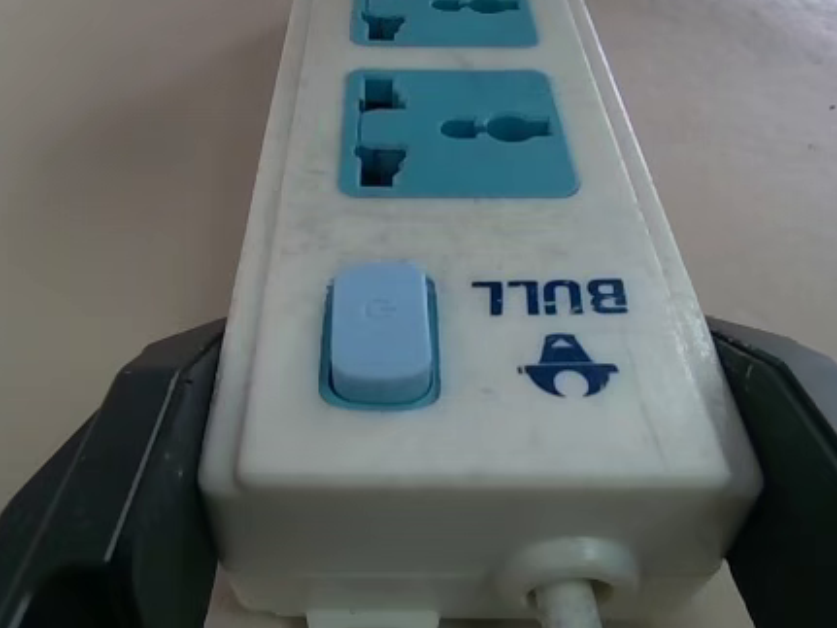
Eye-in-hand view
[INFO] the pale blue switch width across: 1.1 cm.
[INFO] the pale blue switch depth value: 8.3 cm.
